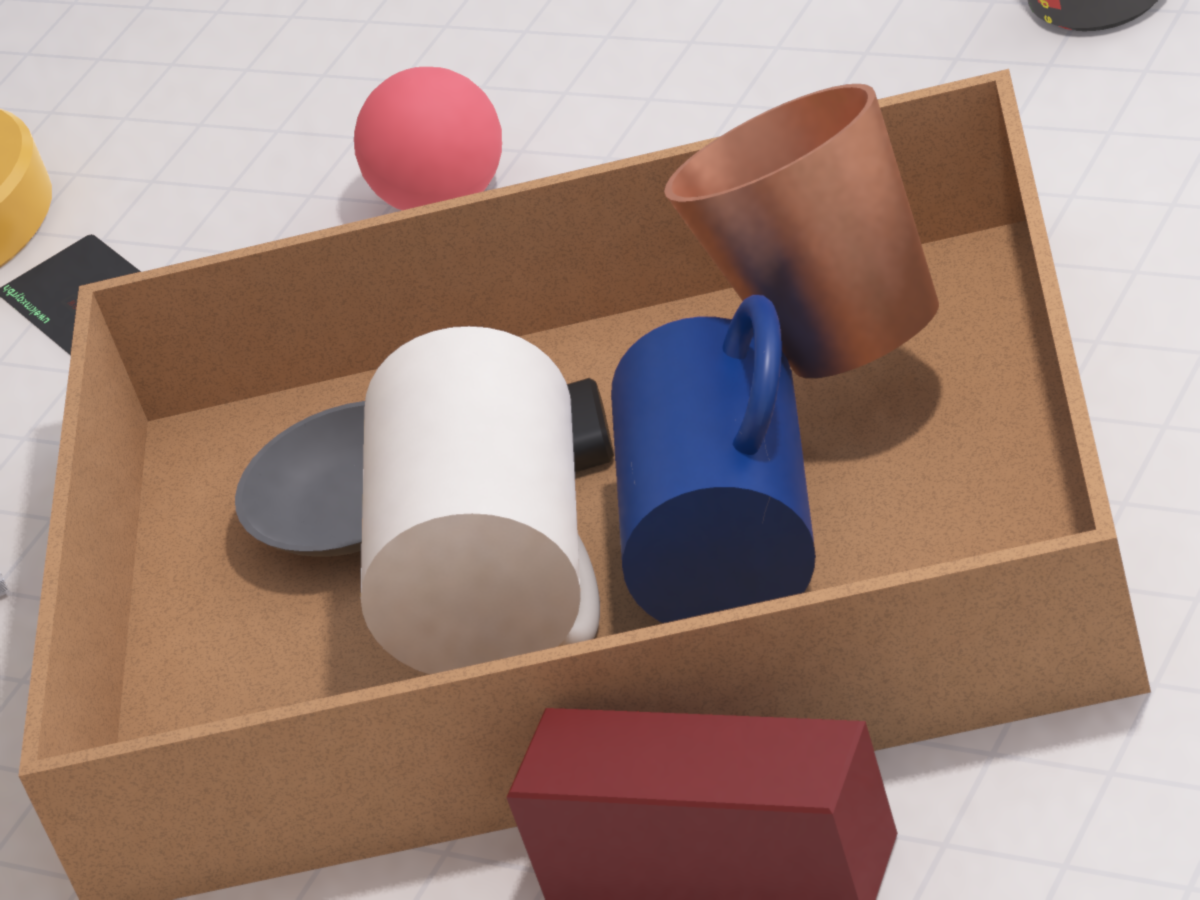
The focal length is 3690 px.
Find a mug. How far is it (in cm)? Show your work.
Position in the image: (471, 504)
Endpoints: (440, 330), (489, 661)
Apparent span = √((489 - 440)² + (661 - 330)²) = 335 px
Real span ≈ 13.1 cm
Distance = focal length · real span / apparent span = 3690 · 13.1 / 335 = 144.3 cm
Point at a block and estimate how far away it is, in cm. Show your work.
Position in the image: (702, 807)
Endpoints: (508, 803), (888, 803)
Apparent span = 888 - 508 = 380 px
Real span ≈ 13.2 cm
Distance = focal length · real span / apparent span = 3690 · 13.2 / 380 = 128.2 cm
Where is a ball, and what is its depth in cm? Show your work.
Position in the image: (427, 138)
Endpoints: (354, 151), (497, 118)
Apparent span = √((497 - 354)² + (151 - 118)²) = 147 px
Real span ≈ 6.5 cm
Distance = focal length · real span / apparent span = 3690 · 6.5 / 147 = 163.2 cm
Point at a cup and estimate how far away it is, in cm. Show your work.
Position in the image: (814, 227)
Endpoints: (728, 281), (905, 193)
Apparent span = √((905 - 728)² + (281 - 193)²) = 198 px
Real span ≈ 7.6 cm
Distance = focal length · real span / apparent span = 3690 · 7.6 / 198 = 141.6 cm
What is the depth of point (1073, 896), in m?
1.254
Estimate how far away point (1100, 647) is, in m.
1.305
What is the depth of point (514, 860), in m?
1.336
